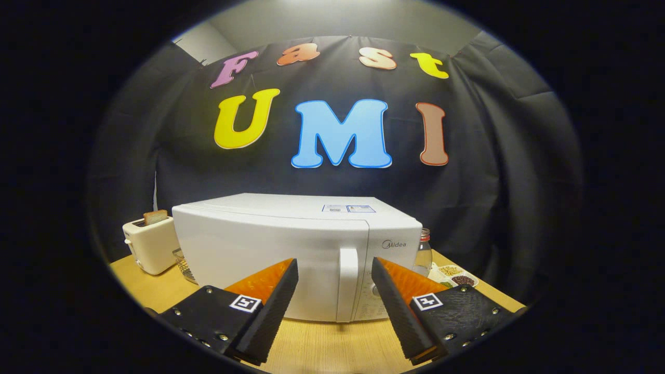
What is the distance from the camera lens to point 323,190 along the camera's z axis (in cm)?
55.6

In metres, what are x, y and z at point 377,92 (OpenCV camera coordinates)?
(0.156, -0.449, 0.537)

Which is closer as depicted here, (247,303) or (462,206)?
(247,303)

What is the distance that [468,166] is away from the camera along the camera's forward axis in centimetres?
57.1

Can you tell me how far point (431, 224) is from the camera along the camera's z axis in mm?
604

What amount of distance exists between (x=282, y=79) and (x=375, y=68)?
41.4 cm

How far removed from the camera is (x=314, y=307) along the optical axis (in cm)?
21.1

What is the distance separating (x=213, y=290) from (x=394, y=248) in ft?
0.65

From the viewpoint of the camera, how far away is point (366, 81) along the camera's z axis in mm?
538

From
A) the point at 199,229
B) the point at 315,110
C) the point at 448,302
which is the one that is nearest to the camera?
the point at 448,302

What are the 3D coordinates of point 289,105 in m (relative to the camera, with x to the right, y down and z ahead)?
(-0.177, -0.376, 0.538)

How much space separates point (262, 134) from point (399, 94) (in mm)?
558

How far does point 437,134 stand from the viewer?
558 mm

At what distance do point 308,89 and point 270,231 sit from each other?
62.6 cm

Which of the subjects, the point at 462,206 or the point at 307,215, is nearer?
the point at 307,215

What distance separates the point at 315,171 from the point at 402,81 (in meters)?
0.59

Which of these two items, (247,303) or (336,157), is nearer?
(247,303)

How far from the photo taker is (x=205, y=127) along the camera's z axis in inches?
20.88

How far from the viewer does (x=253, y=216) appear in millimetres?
202

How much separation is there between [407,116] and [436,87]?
0.31m

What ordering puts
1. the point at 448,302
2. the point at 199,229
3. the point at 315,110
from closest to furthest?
the point at 448,302
the point at 199,229
the point at 315,110

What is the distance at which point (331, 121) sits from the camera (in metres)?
0.54

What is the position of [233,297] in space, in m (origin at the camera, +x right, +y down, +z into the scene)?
(-0.060, 0.069, 0.066)
